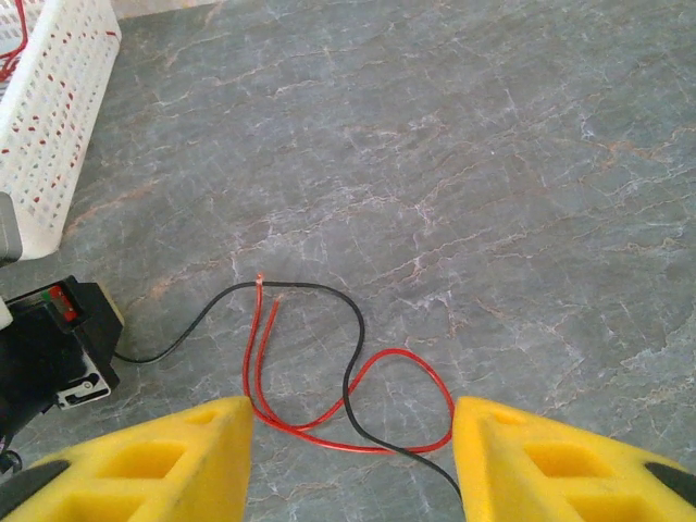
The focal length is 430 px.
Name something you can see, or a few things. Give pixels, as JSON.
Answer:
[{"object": "thin red wire", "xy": [422, 361]}, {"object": "thin black wire", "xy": [361, 337]}]

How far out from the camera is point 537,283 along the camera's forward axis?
0.281m

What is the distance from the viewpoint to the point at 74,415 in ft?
0.955

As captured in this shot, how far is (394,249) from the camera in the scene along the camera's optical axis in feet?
1.009

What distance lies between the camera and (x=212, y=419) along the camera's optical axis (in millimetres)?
79

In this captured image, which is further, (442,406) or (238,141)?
(238,141)

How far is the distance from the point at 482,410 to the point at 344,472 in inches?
7.79

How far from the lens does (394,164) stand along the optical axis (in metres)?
0.339

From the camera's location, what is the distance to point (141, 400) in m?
0.289

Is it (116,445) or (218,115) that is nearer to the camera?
(116,445)

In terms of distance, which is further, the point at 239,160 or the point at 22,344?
the point at 239,160

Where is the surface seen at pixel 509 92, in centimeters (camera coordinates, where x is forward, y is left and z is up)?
(35.2, -13.1, 13.7)

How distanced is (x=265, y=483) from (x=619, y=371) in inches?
8.74

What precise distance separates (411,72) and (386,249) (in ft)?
0.580

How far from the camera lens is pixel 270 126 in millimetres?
377

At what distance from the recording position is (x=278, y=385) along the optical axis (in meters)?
0.278

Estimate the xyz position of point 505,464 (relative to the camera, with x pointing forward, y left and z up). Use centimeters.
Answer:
(6.5, -2.3, -3.2)

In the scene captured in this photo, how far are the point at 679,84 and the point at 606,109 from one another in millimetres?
60
